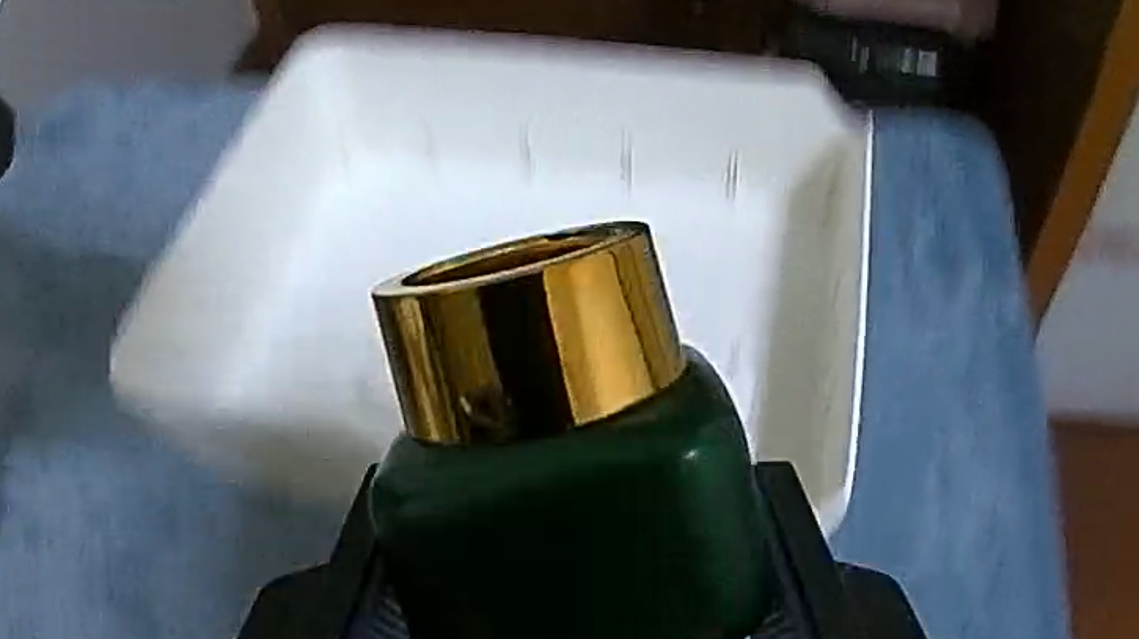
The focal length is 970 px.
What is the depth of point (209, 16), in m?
1.515
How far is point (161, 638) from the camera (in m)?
0.379
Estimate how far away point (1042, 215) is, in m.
0.885
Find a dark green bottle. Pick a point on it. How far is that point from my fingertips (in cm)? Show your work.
Where the fingertips would meet: pixel (591, 507), depth: about 12.9 cm
Dark green bottle: pixel (564, 507), depth: about 8.6 cm
Forward = object depth - fingertip depth = 8.6 - 12.9 = -4.3 cm
Right of the fingertips: about -0.3 cm
Down from the fingertips: about -1.2 cm
Straight-line distance = sqrt(forward^2 + right^2 + down^2) = sqrt((-4.3)^2 + (-0.3)^2 + (-1.2)^2) = 4.5 cm
